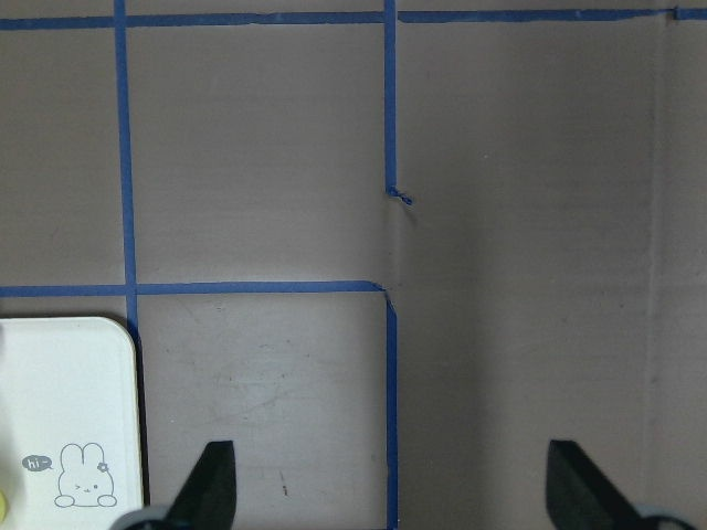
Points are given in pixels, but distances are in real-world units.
Prompt: need distance point [594, 424] to point [74, 367]
Response: 49.0 cm.

Prompt: How long would a straight line from point [263, 63] to point [291, 441] be?
Response: 34.8 cm.

Prompt: Depth of point [291, 441] from the viewer?
Response: 48.3 cm.

Prompt: Camera distance of point [263, 63]?
Response: 45.7 cm.

Prompt: Does point [580, 288] sit beyond the 110 cm mark from the camera?
Response: No.

Prompt: What's the camera's distance to point [592, 435]?
Response: 48.3 cm.

Prompt: Measure how far point [598, 455] and point [592, 435] are from each other.
Response: 2.0 cm.

